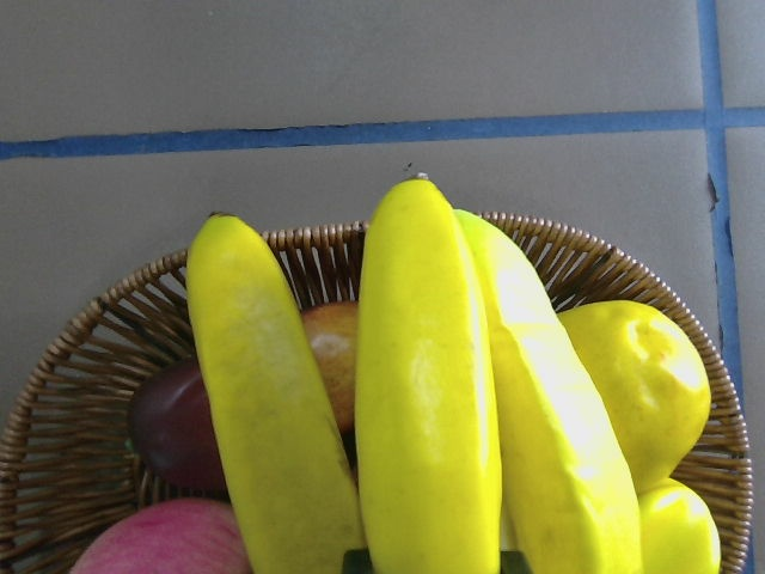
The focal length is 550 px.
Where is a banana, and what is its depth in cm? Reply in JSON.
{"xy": [293, 493], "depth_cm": 17.0}
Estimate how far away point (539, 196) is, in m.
0.28
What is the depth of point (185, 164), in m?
0.27
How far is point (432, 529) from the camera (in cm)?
12.8
